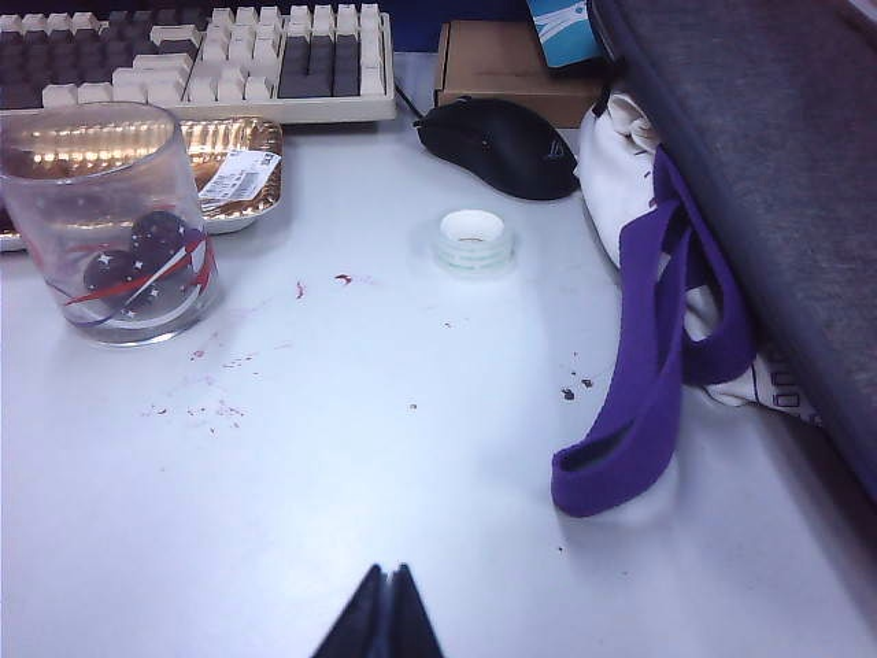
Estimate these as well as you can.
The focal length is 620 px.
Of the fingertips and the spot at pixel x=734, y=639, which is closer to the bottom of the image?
The spot at pixel x=734, y=639
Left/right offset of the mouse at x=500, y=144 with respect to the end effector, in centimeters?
3.7 centimetres to the right
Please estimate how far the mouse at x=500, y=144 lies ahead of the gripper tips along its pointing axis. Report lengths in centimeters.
Approx. 34.9 centimetres
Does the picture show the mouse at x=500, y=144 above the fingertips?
Yes
